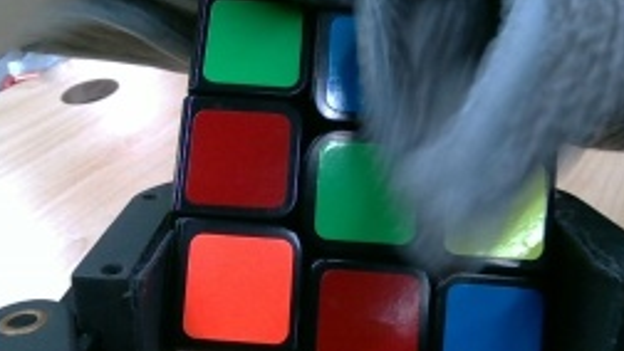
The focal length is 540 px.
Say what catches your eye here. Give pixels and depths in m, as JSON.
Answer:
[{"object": "puzzle cube", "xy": [290, 248], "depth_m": 0.084}]

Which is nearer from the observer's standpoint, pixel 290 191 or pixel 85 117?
pixel 290 191

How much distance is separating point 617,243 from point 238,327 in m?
0.058

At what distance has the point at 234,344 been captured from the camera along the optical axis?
0.082 m

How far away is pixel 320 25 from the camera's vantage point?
0.297 feet

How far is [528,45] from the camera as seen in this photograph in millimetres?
81

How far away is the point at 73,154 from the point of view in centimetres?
37.0

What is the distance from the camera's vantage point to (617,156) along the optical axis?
1.042 feet

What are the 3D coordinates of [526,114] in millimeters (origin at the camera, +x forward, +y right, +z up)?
(74, 29, 8)

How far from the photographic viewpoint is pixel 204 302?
0.270 feet

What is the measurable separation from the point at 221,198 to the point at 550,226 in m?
0.053

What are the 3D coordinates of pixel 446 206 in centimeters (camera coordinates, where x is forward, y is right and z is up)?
(8.0, 2.0, -0.5)

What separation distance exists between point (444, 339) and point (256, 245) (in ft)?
0.107

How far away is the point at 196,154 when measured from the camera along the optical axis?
0.285ft

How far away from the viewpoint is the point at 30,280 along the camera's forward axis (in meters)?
0.267

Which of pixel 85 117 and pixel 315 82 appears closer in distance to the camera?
pixel 315 82

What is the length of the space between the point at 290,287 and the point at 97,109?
389 millimetres
